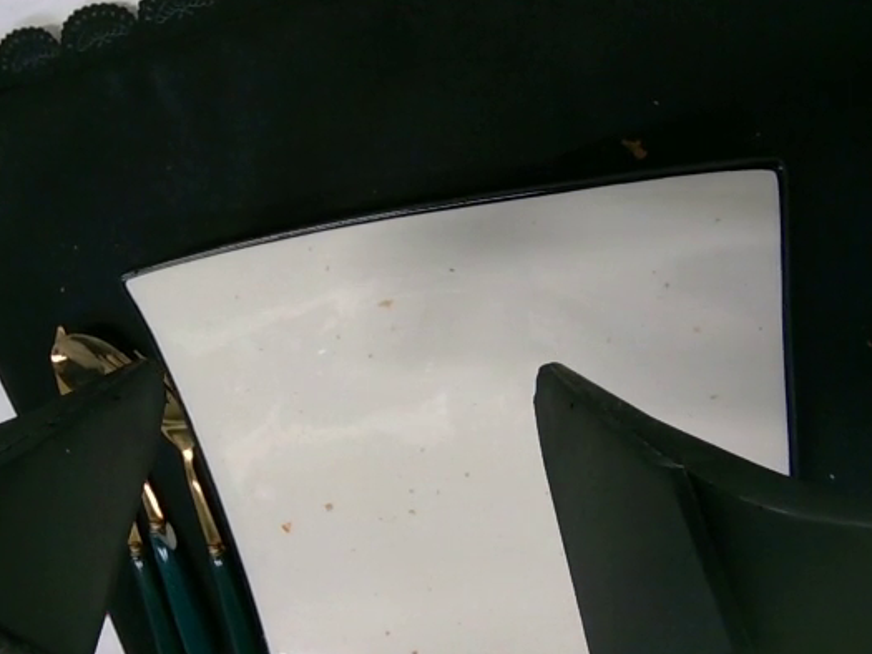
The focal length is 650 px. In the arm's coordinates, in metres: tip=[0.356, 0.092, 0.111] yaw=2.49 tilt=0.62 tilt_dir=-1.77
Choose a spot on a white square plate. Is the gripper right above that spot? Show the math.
White square plate: pixel (490, 399)
Where the gripper would land: (424, 280)
Offset right in the image ≈ 0.024 m
Offset up in the image ≈ -0.043 m
Image right, in the arm's axes = (cos(yaw), sin(yaw)) = (cos(2.49), sin(2.49)) = (-0.795, 0.606)
Image up, in the arm's axes = (-sin(yaw), cos(yaw)) = (-0.606, -0.795)
Move = offset right * image right + offset up * image up = 0.024 * (-0.795, 0.606) + (-0.043) * (-0.606, -0.795) = (0.007, 0.049) m
Target = tip + move = (0.356, 0.092) + (0.007, 0.049) = (0.363, 0.141) m
Length of the move = sqrt(0.007^2 + 0.049^2) = 0.049 m
Lined up (within 0.02 m)? 0.049 >= 0.02, so no
